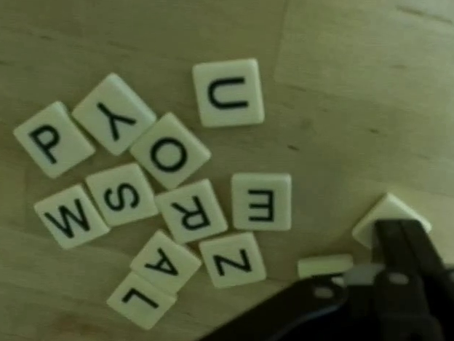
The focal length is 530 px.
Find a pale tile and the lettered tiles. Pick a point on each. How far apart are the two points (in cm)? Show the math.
Pale tile: pixel (389, 207), depth ≈ 17.1 cm
Lettered tiles: pixel (191, 211), depth ≈ 17.1 cm
Offset across the image ≈ 6.3 cm
Depth offset = 17.1 − 17.1 = 0.0 cm
Distance = √(offset across the image² + depth offset²) = √(6.3² + 0.0²) = 6.3 cm
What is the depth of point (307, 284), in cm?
12.1
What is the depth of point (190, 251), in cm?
18.0
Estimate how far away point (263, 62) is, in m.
0.154
